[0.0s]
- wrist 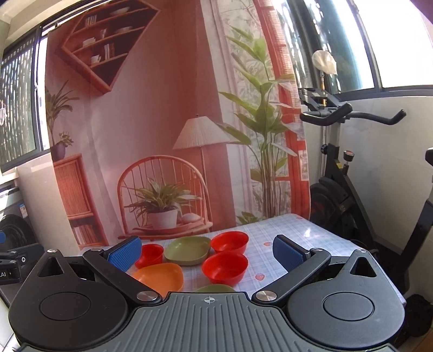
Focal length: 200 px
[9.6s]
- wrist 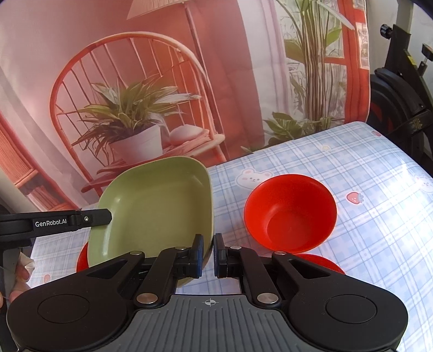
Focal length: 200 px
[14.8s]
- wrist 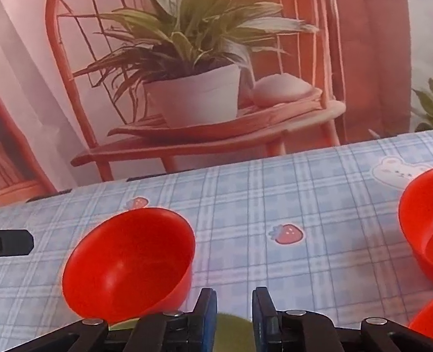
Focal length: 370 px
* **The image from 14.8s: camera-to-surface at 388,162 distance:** 36 cm
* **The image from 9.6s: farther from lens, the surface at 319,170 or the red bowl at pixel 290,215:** the surface at 319,170
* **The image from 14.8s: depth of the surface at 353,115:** 55 cm
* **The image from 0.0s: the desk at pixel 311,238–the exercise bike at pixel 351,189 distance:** 37 cm
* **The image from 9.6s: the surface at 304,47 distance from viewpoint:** 40 cm
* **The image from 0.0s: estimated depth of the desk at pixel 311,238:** 58 cm
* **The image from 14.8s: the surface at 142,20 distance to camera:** 46 cm
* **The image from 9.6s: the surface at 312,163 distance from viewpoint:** 34 cm
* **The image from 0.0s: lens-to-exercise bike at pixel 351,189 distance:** 73 cm
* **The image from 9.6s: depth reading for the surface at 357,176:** 29 cm
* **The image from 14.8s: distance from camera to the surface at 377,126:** 56 cm
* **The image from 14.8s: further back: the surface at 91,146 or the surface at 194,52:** the surface at 91,146
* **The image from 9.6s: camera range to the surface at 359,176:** 29 cm
